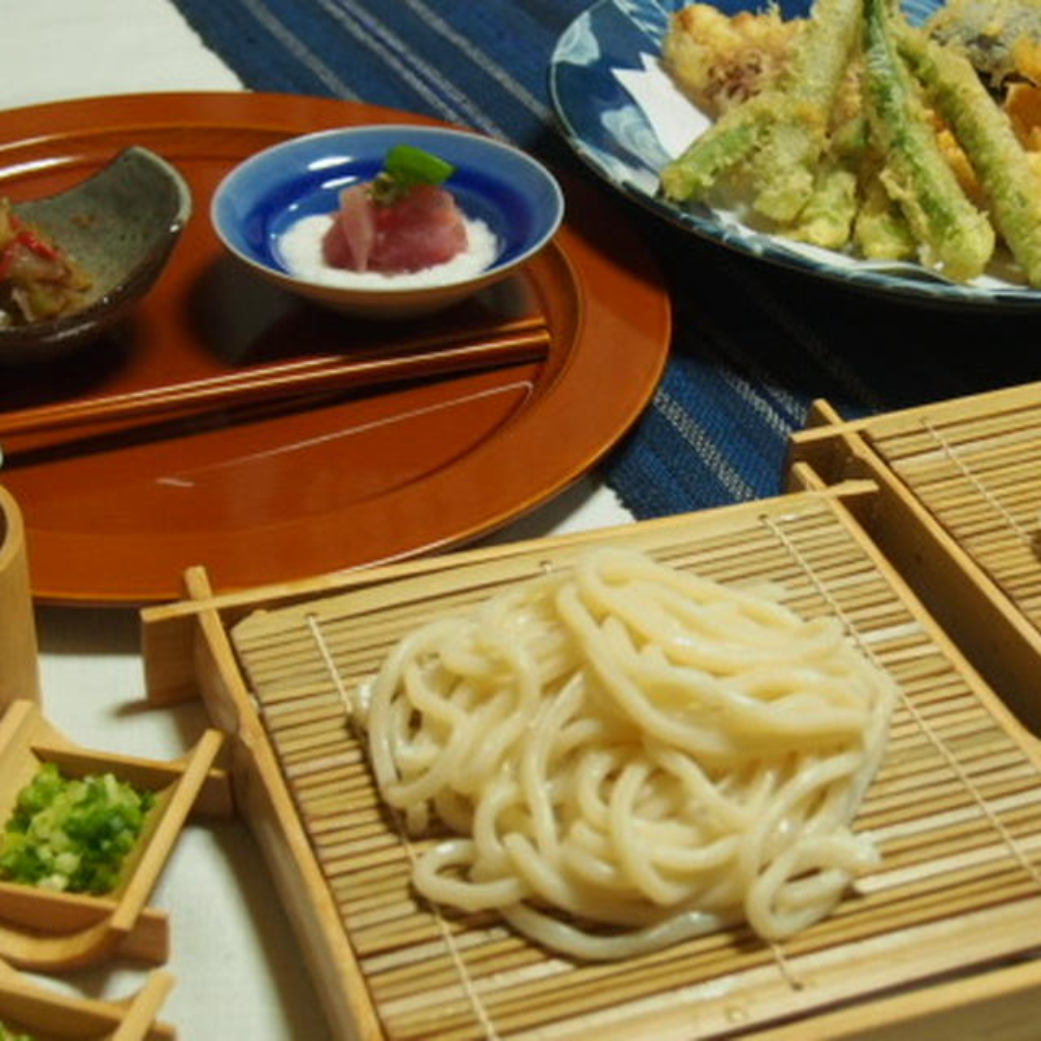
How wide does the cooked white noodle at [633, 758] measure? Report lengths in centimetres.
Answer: 12.7 cm
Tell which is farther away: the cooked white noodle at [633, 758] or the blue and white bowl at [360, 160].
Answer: The blue and white bowl
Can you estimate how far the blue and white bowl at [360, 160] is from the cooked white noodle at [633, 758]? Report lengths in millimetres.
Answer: 319 mm
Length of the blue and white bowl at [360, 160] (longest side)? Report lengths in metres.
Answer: 0.122 m
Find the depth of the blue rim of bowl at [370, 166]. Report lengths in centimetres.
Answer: 83.4 cm
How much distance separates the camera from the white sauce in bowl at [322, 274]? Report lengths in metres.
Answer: 0.774 m
